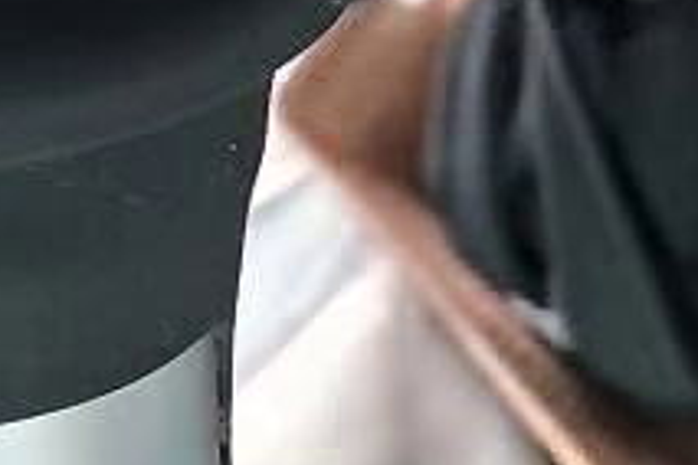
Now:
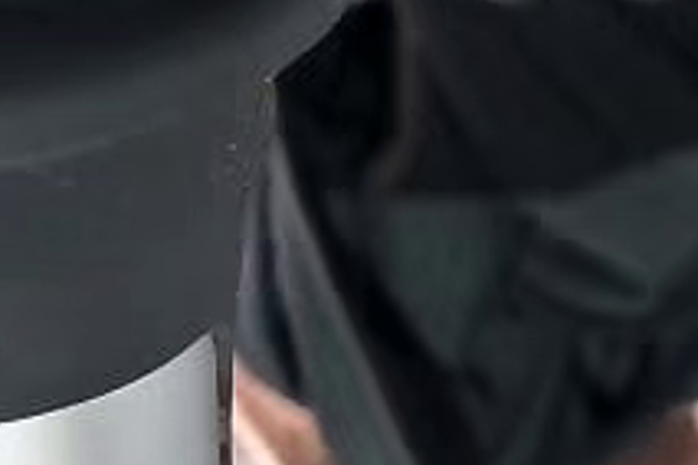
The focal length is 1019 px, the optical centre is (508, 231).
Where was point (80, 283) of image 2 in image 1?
on the gripper
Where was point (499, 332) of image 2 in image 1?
out of view
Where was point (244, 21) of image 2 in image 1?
on the gripper
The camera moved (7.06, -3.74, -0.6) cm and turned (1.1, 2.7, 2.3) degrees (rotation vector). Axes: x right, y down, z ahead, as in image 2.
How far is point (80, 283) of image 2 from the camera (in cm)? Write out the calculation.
Match in image 1: it moves with the camera, so can't triangulate
Estimated depth ≈ 5.2 cm
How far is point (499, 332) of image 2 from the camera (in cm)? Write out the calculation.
Match in image 1: out of view, so can't triangulate
Estimated depth ≈ 38.8 cm
